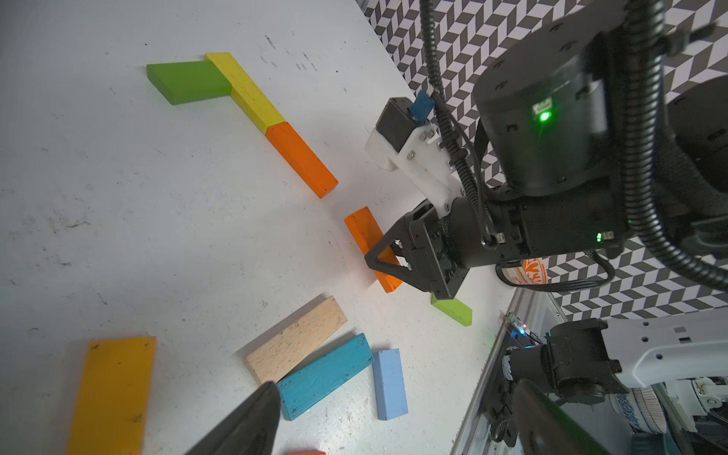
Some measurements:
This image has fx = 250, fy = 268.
The remaining forward travel before the fingers are even with the green block near 188,81 is 8.7 in.
Seen from the wrist camera, the green block near 188,81 is offset from the fingertips by 7.4 in to the left.
For the fingertips to be even with the yellow block near 110,416, the arm must advance 1.0 in.
Relative to the gripper, the pale wooden block near 281,353 is on the left.
Lining my fingers up with the yellow block near 110,416 takes a sideways move of 6.1 in to the left.
For the fingertips to be even with the pale wooden block near 281,353, the arm must advance 3.4 in.
The gripper's vertical error to the green block near 188,81, expressed in its own frame, is 4.2 in up.
